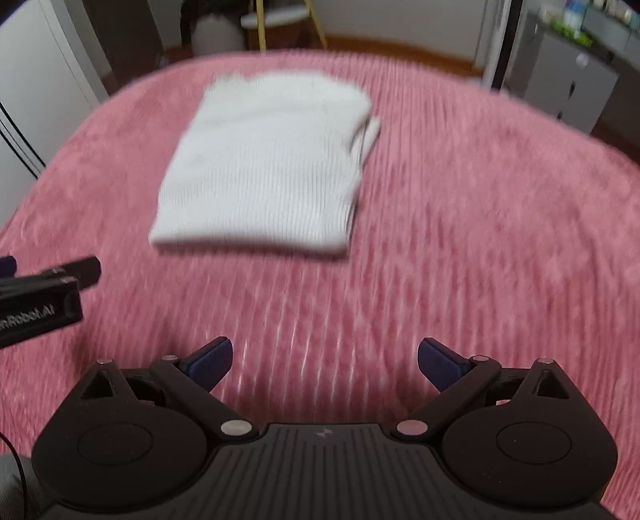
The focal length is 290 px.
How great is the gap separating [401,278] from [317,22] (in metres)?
1.819

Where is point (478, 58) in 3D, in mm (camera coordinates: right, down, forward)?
(874, -1206, 1197)

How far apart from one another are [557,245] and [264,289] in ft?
0.982

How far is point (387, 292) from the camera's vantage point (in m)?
0.239

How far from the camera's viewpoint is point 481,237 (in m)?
0.253

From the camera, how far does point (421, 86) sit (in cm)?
36.4

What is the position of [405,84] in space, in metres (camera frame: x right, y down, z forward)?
(0.121, -0.278, 0.369)

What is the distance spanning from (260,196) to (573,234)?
333 mm

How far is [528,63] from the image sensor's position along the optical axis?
84.5cm

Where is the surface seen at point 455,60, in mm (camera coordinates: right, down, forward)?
(767, -1228, 1293)

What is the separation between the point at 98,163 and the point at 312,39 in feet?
5.640

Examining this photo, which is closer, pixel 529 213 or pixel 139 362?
pixel 139 362

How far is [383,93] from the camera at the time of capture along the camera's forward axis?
14.07 inches

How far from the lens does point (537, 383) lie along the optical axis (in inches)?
2.66

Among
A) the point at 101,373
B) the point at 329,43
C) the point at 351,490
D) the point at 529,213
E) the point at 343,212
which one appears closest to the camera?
the point at 351,490

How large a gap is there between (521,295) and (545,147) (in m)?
0.243

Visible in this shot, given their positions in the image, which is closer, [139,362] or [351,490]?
[351,490]

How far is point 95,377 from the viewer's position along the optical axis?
0.217 feet

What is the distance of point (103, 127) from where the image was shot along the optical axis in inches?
16.60

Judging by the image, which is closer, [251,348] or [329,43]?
[251,348]

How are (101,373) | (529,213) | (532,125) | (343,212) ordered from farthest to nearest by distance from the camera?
(532,125)
(529,213)
(343,212)
(101,373)

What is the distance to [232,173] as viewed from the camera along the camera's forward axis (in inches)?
9.89

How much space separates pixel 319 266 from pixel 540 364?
19.8cm
